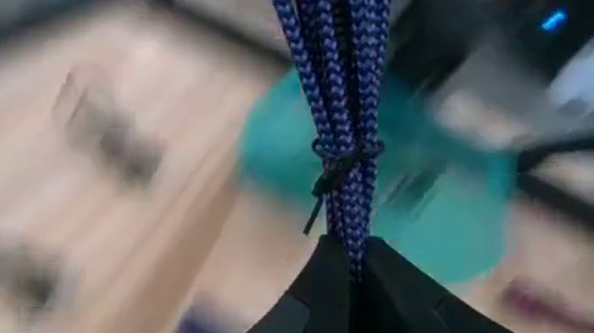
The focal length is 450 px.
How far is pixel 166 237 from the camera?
352 mm

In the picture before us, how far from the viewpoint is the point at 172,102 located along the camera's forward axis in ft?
1.549

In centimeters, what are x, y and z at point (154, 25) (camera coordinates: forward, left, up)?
(56.8, 17.5, 17.3)

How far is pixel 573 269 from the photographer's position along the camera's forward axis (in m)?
0.489

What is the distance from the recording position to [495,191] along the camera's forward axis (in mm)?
451

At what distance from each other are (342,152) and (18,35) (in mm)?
481

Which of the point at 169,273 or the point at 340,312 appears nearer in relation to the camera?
the point at 340,312

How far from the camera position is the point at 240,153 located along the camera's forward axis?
40.3 cm

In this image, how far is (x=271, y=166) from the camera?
0.395 m

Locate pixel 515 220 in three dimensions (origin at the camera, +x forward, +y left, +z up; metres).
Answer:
(0.519, -0.258, -0.064)

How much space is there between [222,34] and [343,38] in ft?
1.727

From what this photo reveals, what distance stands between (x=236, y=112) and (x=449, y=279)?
27.6 centimetres

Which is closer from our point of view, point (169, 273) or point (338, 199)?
point (338, 199)

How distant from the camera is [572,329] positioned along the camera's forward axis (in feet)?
1.376

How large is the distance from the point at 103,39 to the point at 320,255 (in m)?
0.499

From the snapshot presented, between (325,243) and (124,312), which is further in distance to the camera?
(124,312)

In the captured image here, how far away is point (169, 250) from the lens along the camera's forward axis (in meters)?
0.345
